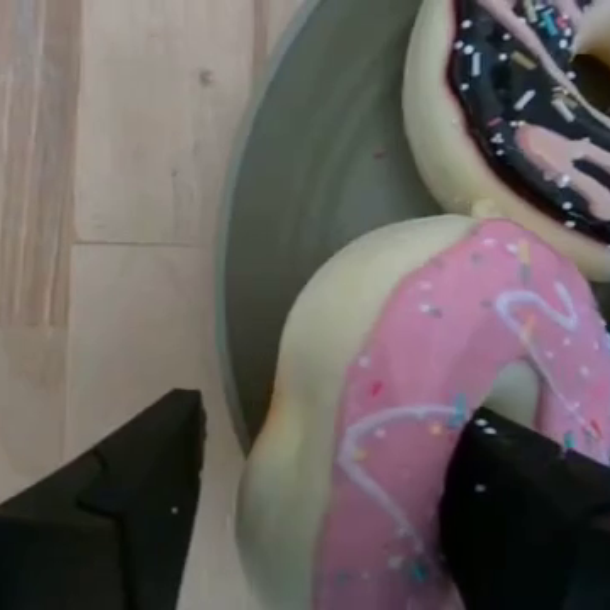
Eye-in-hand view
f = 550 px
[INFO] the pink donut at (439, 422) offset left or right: Right by 15 mm.
